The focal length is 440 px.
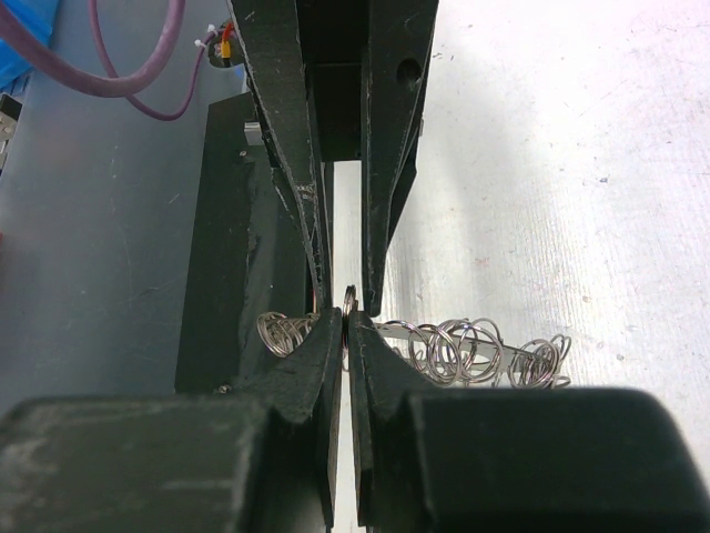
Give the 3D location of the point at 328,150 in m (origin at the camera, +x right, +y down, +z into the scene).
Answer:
(-0.011, -0.051, 0.194)

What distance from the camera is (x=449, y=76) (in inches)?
16.07

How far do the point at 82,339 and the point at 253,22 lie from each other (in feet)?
1.479

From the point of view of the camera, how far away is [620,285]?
11.75 inches

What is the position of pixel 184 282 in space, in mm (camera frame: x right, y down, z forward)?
(-169, 18, 439)

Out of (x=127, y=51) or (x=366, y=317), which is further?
(x=127, y=51)

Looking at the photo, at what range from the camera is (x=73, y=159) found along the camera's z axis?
58.0cm

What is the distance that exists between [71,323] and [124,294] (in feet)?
0.255

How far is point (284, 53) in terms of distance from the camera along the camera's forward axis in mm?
133

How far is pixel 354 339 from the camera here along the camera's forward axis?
11.5cm

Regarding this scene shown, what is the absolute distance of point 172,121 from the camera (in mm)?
530

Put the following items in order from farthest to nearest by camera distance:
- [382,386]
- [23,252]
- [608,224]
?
[23,252] → [608,224] → [382,386]

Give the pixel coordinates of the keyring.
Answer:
[477, 350]

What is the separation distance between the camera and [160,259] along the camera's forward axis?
0.461 meters

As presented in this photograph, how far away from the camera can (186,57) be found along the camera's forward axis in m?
0.561

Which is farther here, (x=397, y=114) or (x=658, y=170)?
(x=658, y=170)

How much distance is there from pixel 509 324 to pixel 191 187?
1.178 ft

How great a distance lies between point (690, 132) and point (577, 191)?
87 millimetres
